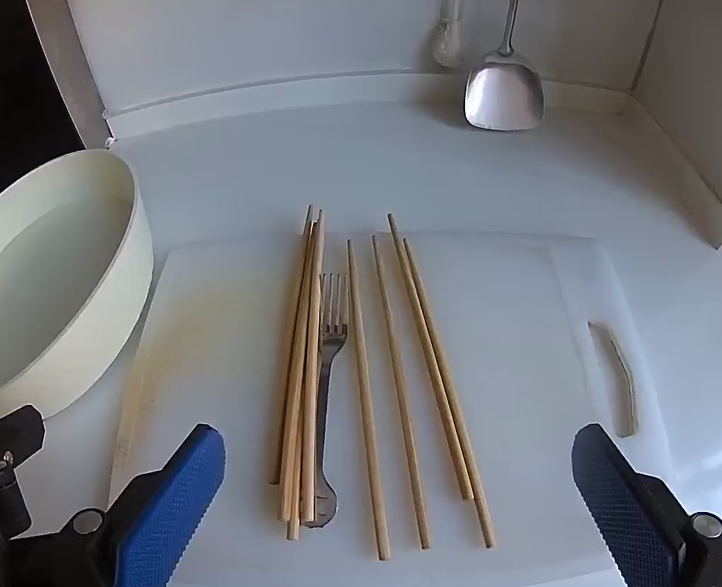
### What distance separates the empty cream round basin @ (x=112, y=190) from the camera in millimetres? Reply in plain English.
Close to 405 millimeters.

### What distance separates the spot at pixel (x=670, y=264) from the camera in millimetres? Reply in plain English.
Close to 351 millimeters.

### What distance separates the metal fork @ (x=329, y=360) from the camera in millimetres? Reply in plain English.
Close to 294 millimeters.

### What distance separates the spot at pixel (x=613, y=226) from the camera in millimetres? Reply in plain English.
Close to 382 millimeters.

### What distance separates the metal spatula @ (x=503, y=92) from the camera in millimetres? Reply in plain English.
Close to 439 millimeters.

### What distance separates the spot at pixel (x=127, y=366) from the camera in millimetres? Reply in plain English.
Close to 314 millimeters.

### How far does the camera sit from the white cutting board @ (x=524, y=474) in millimetres? Reply in plain English.
The depth is 243 millimeters.

### Find the depth of the spot at pixel (x=513, y=523). (Unit: millimetres) Reply in plain English.
I'd say 225 millimeters.

